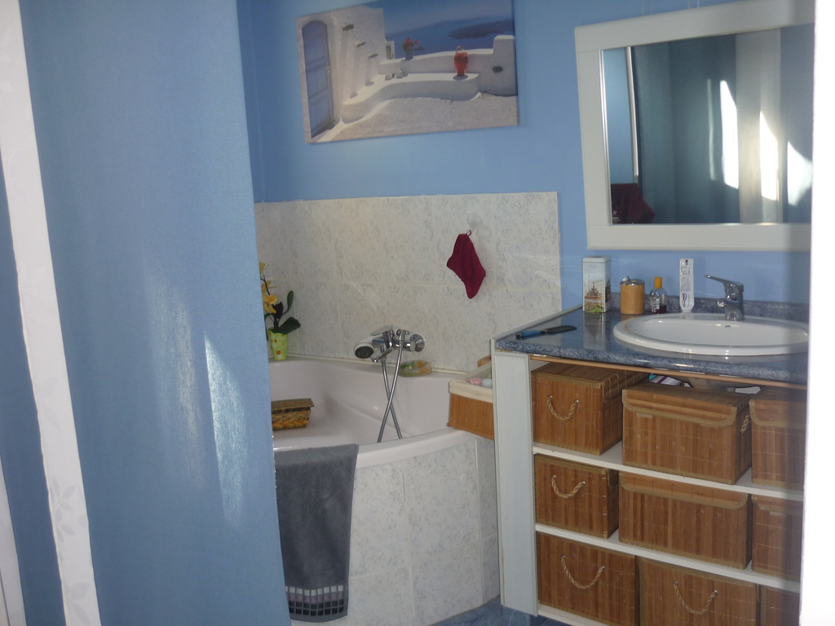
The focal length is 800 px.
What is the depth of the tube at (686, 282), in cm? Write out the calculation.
Opposite edges: (687, 258), (686, 312)
True size ~ 15.9 cm
Size in the image = sqrt((687 - 686)**2 + (312 - 258)**2) = 54 px
Distance = focal length * true size / size in the image = 800 * 15.9 / 54 = 235.6 cm
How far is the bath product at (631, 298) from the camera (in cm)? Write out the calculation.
Opposite edges: (627, 276), (627, 314)
True size ~ 11.9 cm
Size in the image = 314 - 276 = 38 px
Distance = focal length * true size / size in the image = 800 * 11.9 / 38 = 250.5 cm
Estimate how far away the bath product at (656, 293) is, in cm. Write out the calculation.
Opposite edges: (656, 276), (658, 313)
True size ~ 11.4 cm
Size in the image = sqrt((658 - 656)**2 + (313 - 276)**2) = 37 px
Distance = focal length * true size / size in the image = 800 * 11.4 / 37 = 246.5 cm
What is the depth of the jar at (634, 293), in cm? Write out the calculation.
Opposite edges: (628, 276), (628, 314)
True size ~ 11.8 cm
Size in the image = 314 - 276 = 38 px
Distance = focal length * true size / size in the image = 800 * 11.8 / 38 = 248.4 cm
